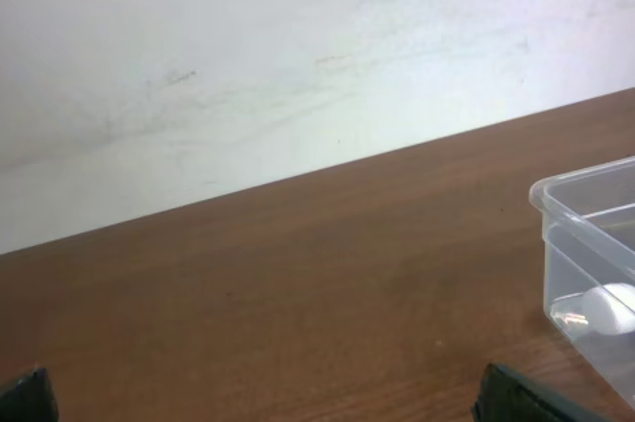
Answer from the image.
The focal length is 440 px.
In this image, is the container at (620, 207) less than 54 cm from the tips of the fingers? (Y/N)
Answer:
Y
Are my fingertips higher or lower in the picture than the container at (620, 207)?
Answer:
lower
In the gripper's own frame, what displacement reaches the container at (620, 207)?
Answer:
right by 23.0 cm / down by 3.6 cm / forward by 19.2 cm
